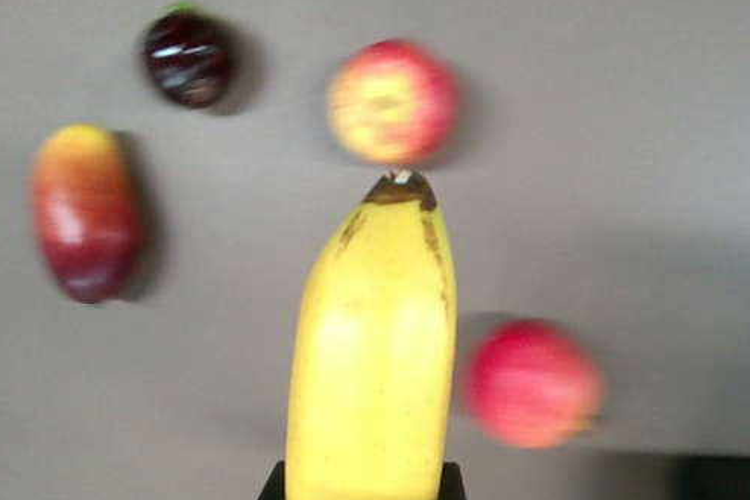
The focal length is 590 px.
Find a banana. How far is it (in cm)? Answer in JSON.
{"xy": [366, 377], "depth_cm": 12.1}
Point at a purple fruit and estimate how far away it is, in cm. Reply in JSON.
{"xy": [187, 56], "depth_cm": 35.6}
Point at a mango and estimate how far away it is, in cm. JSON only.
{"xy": [87, 208], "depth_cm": 38.1}
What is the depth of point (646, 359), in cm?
39.7
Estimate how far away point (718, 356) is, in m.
0.390
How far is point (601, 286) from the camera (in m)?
0.393
